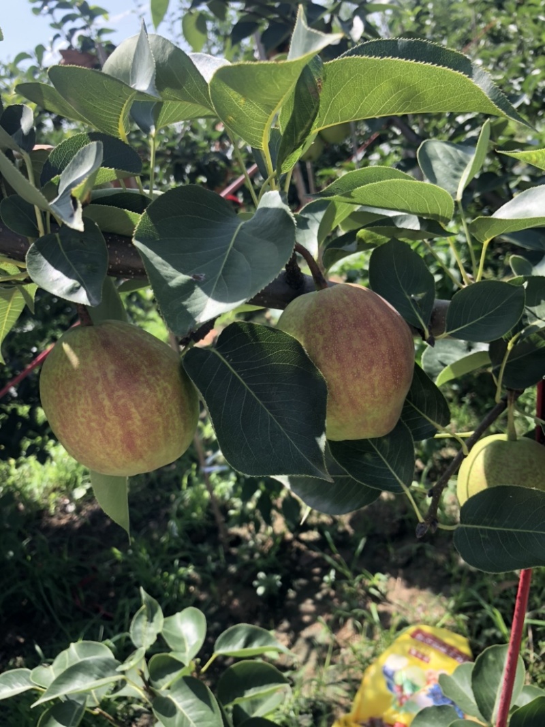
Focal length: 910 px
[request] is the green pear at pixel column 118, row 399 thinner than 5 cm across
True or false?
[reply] false
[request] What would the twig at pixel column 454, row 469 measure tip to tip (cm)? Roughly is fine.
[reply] 10 cm
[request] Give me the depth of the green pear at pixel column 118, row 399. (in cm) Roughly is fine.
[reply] 48 cm
